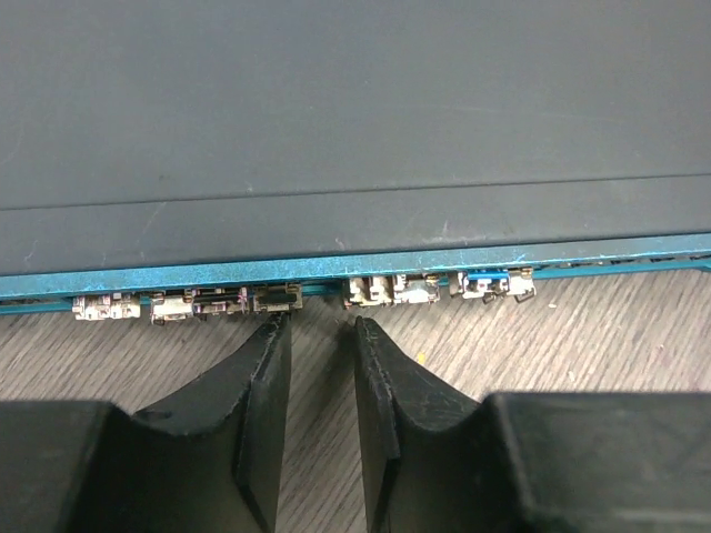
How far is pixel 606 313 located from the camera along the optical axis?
0.543 feet

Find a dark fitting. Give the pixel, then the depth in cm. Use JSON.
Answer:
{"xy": [276, 298], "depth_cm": 12.9}

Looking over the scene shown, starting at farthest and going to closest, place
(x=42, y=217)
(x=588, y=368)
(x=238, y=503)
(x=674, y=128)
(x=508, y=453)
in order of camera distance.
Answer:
(x=588, y=368), (x=674, y=128), (x=42, y=217), (x=238, y=503), (x=508, y=453)

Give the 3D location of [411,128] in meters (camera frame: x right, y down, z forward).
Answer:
(0.014, -0.035, 0.123)

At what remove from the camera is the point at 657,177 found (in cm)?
13.0

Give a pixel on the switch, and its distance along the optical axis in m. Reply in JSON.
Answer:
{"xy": [326, 111], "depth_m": 0.122}

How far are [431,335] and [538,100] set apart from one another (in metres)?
0.075

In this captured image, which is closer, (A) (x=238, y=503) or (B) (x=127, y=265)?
(A) (x=238, y=503)

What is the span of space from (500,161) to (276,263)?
0.063 m

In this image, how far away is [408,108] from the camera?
0.125 meters

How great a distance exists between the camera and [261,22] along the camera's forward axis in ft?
0.411

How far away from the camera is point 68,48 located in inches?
4.58

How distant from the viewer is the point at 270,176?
0.381 feet

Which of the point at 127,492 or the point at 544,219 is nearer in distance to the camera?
the point at 127,492

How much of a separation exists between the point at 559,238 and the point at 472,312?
46 millimetres

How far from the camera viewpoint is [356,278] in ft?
0.386

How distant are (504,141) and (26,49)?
12.3 centimetres

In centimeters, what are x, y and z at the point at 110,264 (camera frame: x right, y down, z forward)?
(-5.6, 0.0, 10.6)

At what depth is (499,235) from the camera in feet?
0.391
